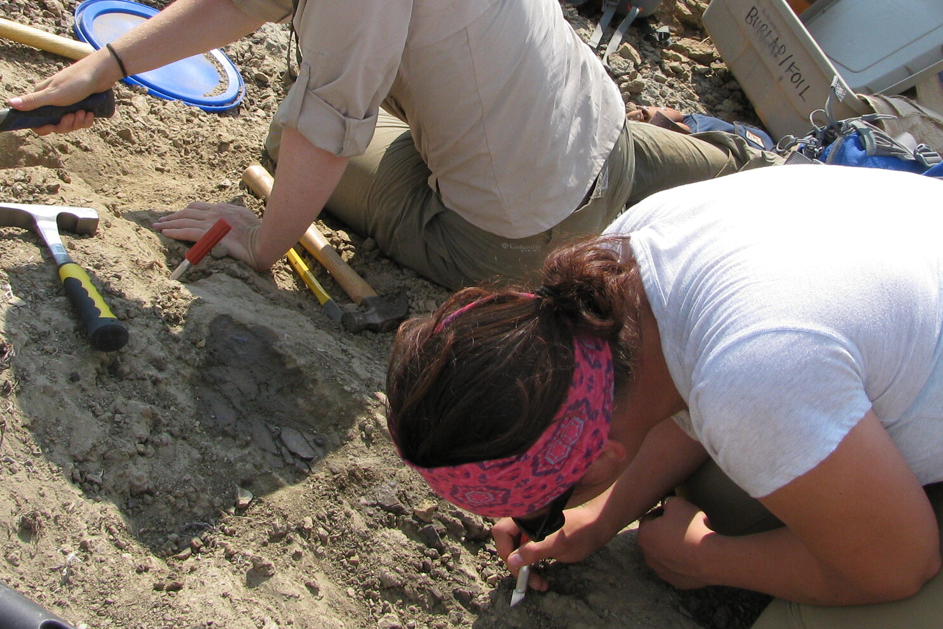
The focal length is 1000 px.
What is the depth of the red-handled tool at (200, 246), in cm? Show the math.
Opposite edges: (171, 278), (227, 222)
Physical size parallel to the image plane ≈ 20.6 cm
Size in pixels = sqrt((227 - 171)^2 + (278 - 222)^2) = 79 px
Depth = focal length * physical size / size in pixels = 1000 * 20.6 / 79 = 260.8 cm
